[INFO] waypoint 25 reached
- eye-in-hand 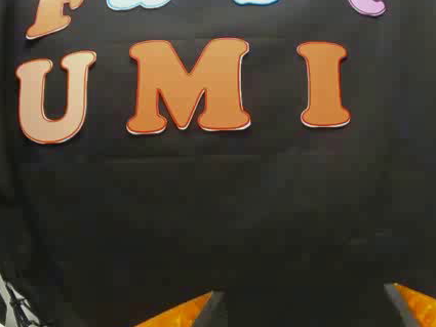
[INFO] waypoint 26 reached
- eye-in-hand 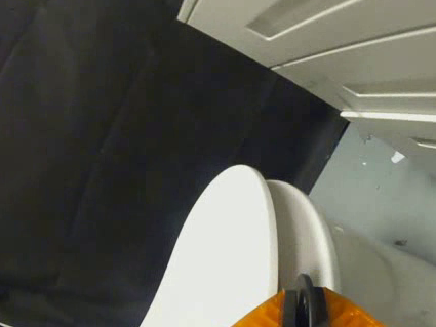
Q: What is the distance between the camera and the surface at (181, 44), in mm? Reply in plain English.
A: Close to 1012 millimetres.
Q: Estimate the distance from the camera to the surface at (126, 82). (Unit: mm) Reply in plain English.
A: Close to 1016 millimetres.
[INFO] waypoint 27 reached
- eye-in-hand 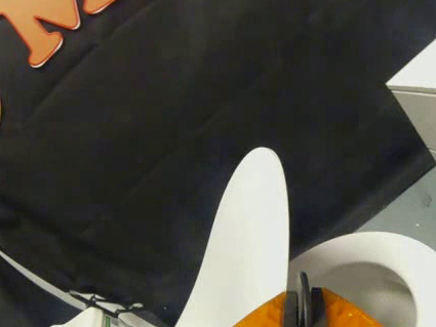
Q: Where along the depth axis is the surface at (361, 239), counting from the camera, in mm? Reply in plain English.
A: Roughly 569 millimetres from the viewpoint.
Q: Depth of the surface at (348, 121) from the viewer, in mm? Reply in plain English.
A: That's 1123 millimetres.
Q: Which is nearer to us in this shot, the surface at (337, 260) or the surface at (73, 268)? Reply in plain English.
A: It's the surface at (337, 260).
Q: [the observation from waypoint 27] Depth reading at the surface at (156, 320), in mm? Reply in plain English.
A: Approximately 1519 millimetres.
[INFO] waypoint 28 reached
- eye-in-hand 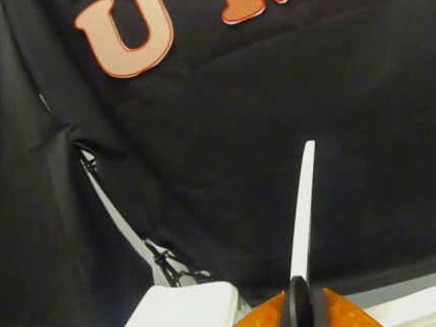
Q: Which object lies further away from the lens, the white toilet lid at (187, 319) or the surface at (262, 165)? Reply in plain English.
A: The surface at (262, 165), by depth.
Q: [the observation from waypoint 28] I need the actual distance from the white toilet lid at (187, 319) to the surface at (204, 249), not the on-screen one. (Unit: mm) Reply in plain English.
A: That's roughly 861 millimetres.
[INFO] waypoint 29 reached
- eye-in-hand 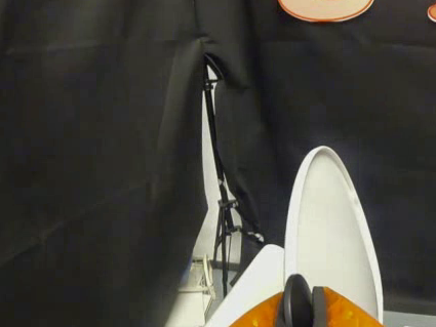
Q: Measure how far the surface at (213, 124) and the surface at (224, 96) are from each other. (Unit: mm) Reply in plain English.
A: I get 138 millimetres.
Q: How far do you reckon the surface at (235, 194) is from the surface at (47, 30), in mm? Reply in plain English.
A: I get 1054 millimetres.
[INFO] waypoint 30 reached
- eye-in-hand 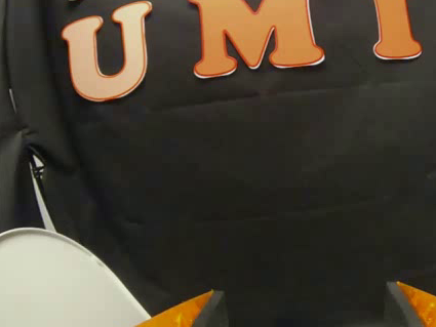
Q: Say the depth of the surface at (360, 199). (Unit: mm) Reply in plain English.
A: Maybe 1039 millimetres.
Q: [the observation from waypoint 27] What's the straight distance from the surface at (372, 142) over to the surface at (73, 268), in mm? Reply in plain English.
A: It's about 1397 millimetres.
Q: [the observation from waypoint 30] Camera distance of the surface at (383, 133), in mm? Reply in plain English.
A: It's roughly 958 millimetres from the lens.
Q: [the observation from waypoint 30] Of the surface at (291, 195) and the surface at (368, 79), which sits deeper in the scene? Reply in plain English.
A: The more distant is the surface at (291, 195).
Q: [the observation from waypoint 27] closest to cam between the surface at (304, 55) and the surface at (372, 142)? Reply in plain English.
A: the surface at (304, 55)
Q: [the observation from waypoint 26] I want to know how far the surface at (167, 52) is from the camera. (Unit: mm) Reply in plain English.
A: 1012 millimetres or so.
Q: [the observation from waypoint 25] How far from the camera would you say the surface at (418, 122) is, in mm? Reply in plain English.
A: The depth is 985 millimetres.
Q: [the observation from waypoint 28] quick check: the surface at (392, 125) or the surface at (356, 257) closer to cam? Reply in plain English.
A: The surface at (392, 125) is nearer the lens.
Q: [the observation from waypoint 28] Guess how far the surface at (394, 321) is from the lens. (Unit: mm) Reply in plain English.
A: I'd estimate 551 millimetres.
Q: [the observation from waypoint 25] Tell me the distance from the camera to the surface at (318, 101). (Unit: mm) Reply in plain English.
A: Roughly 1027 millimetres.
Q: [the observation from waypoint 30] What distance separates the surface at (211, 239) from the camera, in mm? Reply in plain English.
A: The depth is 1204 millimetres.
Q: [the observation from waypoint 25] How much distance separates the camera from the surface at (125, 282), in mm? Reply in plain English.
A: I'd estimate 1160 millimetres.
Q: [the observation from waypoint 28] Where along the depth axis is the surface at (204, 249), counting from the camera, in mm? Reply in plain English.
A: Close to 1422 millimetres.
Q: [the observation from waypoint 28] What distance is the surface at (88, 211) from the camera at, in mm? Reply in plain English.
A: Estimated at 1265 millimetres.
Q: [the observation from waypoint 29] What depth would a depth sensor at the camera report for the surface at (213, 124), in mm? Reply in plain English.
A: Looks like 1285 millimetres.
